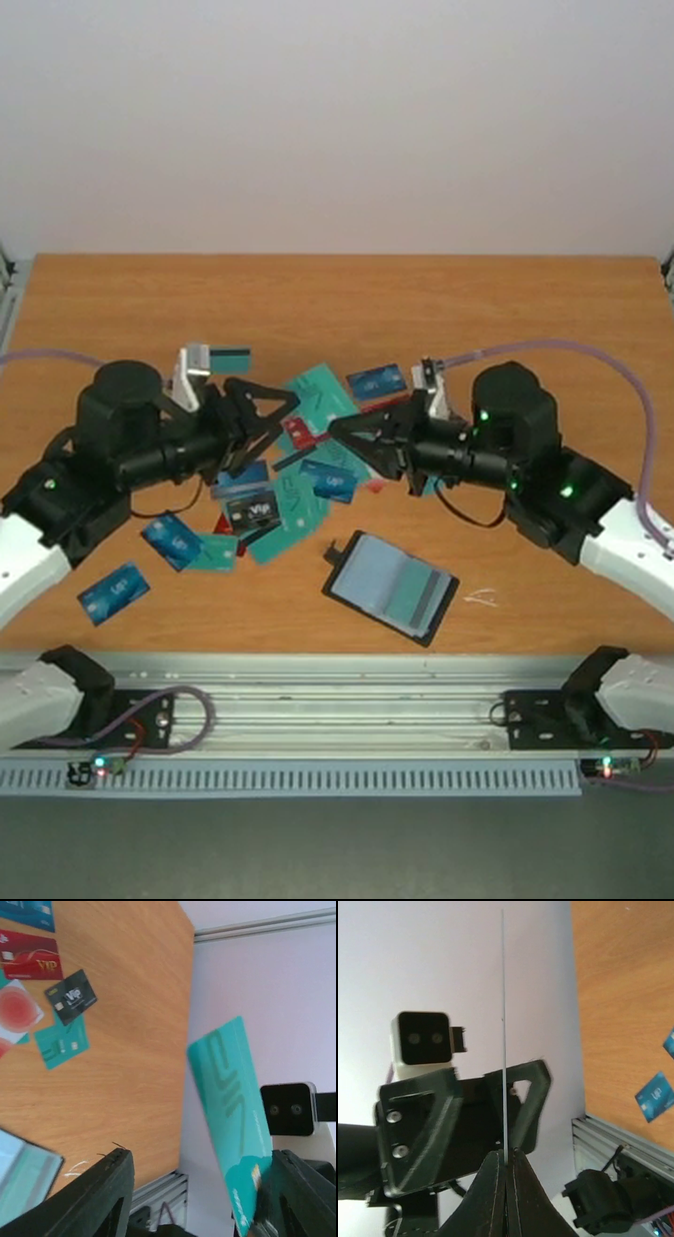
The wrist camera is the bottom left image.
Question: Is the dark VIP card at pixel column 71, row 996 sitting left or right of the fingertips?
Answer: left

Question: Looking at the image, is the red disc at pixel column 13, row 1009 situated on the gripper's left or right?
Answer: left

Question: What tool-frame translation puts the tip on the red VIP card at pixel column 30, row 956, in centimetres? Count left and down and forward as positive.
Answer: 21.8, -4.8, 29.1

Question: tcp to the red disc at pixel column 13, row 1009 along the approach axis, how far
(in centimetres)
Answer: 24.5

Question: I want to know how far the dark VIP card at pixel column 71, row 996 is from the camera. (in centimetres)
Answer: 40.0

